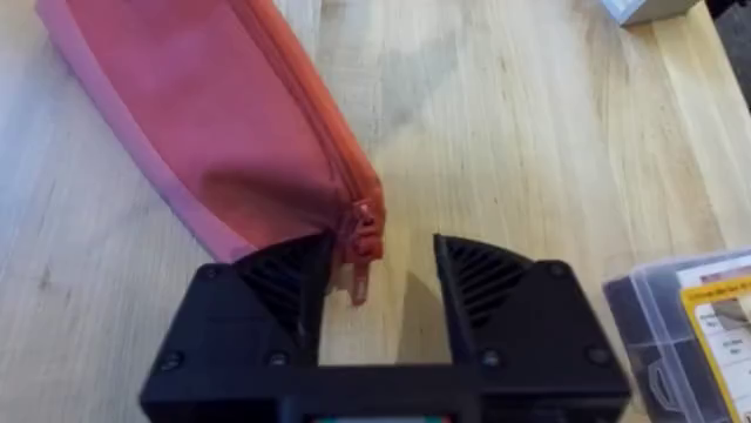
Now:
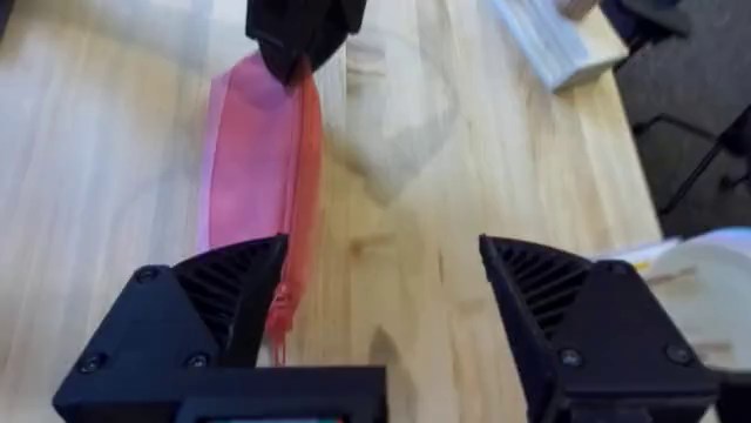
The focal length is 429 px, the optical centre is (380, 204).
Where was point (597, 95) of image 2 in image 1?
[688, 32]
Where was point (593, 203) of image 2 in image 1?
[691, 179]
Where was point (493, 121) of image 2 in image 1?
[539, 60]
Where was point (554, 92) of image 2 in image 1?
[624, 25]
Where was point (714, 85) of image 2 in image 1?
out of view
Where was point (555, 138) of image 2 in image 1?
[630, 86]
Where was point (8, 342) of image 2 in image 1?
out of view
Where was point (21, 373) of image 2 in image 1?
out of view
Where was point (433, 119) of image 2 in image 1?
[450, 53]
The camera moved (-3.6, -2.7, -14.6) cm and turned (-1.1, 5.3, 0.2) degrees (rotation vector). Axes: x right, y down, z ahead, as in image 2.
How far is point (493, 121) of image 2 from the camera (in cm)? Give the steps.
In image 1: (539, 60)
Lens distortion: small
With the camera's turn undone = (539, 60) rotated by (1.1, -5.3, -0.2) degrees = (496, 55)
Shift in y = 55 - 121 = -66 px
Pixels from centre = 55 - 204 = -149 px
Depth = (focal length · move down - pixels from centre · move ahead) / shift = (429 · (-2.7) - (-149) · (-14.6)) / (-66) = (-1158.3 - 2175.4) / (-66) = -3333.7 / (-66) = 50.5 cm
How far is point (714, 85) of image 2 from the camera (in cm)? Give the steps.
In image 1: out of view, so can't triangulate
Estimated depth ≈ 254.8 cm
